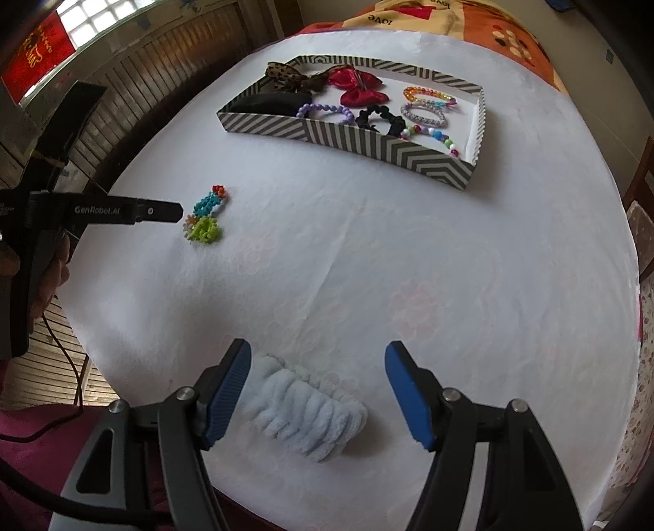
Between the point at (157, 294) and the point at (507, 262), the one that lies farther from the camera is the point at (157, 294).
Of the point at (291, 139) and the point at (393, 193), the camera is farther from the point at (291, 139).
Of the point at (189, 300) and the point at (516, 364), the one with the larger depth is the point at (189, 300).
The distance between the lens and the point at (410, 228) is 197 millimeters.
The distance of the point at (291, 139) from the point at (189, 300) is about 214 millimeters.
